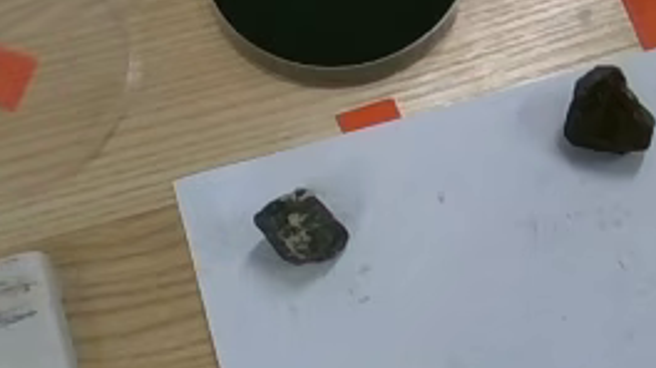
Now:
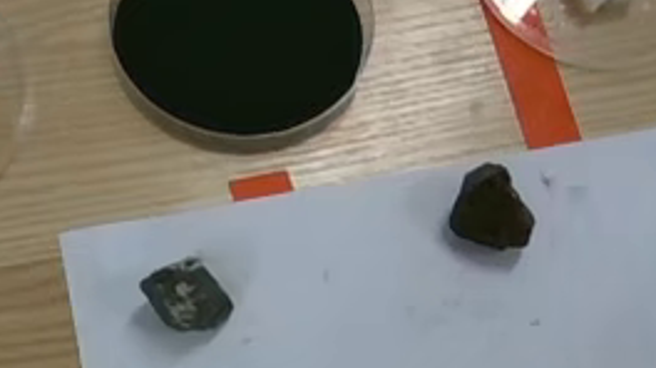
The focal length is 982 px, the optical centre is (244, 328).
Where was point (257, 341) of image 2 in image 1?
[375, 269]
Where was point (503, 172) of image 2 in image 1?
[615, 73]
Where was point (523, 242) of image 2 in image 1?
[644, 145]
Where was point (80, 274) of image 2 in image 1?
[197, 218]
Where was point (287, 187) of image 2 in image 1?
[394, 114]
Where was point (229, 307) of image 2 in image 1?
[345, 235]
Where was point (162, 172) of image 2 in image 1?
[269, 112]
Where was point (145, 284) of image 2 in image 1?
[258, 219]
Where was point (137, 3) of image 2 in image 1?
out of view
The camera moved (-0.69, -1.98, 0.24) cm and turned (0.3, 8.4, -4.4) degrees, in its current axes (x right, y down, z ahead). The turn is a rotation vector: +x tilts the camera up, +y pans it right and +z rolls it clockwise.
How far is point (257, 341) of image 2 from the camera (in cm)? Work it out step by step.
Match in image 1: (375, 269)
Lens distortion: small
With the camera's turn undone = (375, 269) rotated by (-0.3, -8.4, 4.4) degrees = (234, 279)
Disparity in y = 279 - 341 = -62 px
Pixels from centre = 279 - 328 = -49 px
Depth = (focal length · move down - pixels from centre · move ahead) / disparity = (982 · (-1.98) - (-49) · 0.24) / (-62) = (-1944.36 - (-11.76)) / (-62) = -1932.6 / (-62) = 31.2 cm
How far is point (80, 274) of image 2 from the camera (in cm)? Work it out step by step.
Match in image 1: (197, 218)
Lens distortion: small
With the camera's turn undone = (197, 218) rotated by (-0.3, -8.4, 4.4) degrees = (59, 212)
Disparity in y = 212 - 274 = -62 px
Pixels from centre = 212 - 328 = -116 px
Depth = (focal length · move down - pixels from centre · move ahead) / disparity = (982 · (-1.98) - (-116) · 0.24) / (-62) = (-1944.36 - (-27.84)) / (-62) = -1916.52 / (-62) = 30.9 cm
